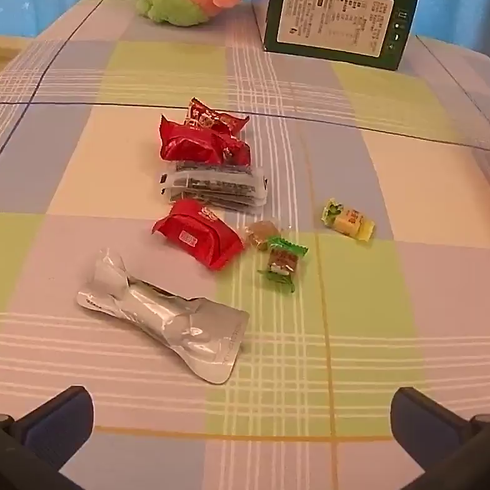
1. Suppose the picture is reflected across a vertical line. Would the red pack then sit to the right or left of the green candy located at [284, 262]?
Right
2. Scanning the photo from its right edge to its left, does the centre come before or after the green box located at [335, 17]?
After
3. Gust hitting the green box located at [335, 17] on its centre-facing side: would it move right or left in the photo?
Right
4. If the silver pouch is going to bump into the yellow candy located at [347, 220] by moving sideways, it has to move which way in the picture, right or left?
Right
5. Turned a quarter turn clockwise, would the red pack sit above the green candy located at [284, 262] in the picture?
Yes
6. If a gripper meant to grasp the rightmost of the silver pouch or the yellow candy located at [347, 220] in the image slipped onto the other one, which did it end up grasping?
The silver pouch
